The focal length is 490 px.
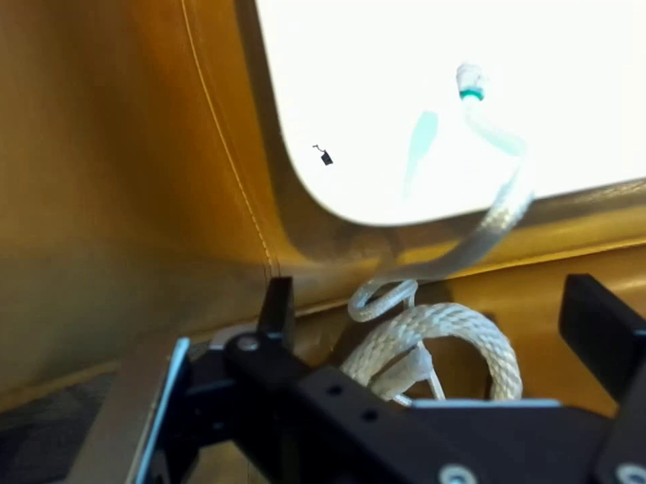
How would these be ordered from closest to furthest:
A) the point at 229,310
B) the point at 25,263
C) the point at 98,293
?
the point at 25,263
the point at 98,293
the point at 229,310

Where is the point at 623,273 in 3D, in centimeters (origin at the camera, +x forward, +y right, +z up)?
(31.0, 19.3, -2.1)

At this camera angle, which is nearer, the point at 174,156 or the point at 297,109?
the point at 297,109

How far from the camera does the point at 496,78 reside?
0.288 meters

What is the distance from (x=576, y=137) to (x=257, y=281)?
20.6 cm

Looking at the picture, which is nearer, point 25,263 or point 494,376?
point 25,263

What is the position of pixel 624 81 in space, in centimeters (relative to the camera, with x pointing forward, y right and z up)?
(29.0, 18.1, 9.7)

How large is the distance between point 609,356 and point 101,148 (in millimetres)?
165

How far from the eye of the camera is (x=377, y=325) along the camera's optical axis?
0.296 m

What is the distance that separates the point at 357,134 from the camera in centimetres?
29.0

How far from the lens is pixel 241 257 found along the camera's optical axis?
239 mm

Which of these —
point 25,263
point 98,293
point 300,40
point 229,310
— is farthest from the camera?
point 300,40

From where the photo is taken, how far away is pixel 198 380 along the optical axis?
110 mm

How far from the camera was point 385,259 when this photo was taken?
0.297 m

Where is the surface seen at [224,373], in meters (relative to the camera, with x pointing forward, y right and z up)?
(0.114, -0.022, -0.030)

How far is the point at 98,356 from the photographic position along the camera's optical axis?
0.472 feet

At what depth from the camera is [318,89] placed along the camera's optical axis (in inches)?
11.35

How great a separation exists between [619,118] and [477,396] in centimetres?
19.2

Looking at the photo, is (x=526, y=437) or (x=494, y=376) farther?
(x=494, y=376)

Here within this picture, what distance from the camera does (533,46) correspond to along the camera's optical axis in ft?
0.946

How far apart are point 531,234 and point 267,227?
0.161 meters

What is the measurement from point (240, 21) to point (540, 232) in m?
0.215

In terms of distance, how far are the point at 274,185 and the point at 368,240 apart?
0.065 m
